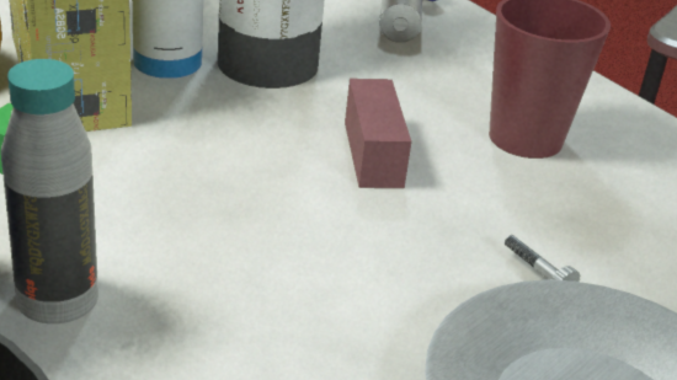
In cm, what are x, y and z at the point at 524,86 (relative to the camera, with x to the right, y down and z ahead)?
(11.8, -6.6, 68.4)

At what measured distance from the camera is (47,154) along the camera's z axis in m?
0.487

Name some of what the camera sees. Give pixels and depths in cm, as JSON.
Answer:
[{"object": "block", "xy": [377, 134], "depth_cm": 65.8}, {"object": "bottle", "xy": [49, 196], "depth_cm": 49.7}, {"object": "battery", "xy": [401, 7], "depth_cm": 82.6}, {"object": "bolt", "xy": [540, 261], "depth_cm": 60.4}]

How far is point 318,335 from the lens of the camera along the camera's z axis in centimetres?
55.6

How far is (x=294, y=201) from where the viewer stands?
65.3 centimetres

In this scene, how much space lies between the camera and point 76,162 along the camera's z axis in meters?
0.497

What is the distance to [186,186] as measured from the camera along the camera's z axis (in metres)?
0.655

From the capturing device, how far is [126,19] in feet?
2.164

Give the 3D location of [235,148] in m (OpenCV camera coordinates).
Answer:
(-0.067, -0.027, 0.696)

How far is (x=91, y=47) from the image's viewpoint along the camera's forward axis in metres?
0.662

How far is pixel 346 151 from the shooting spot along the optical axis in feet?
2.310
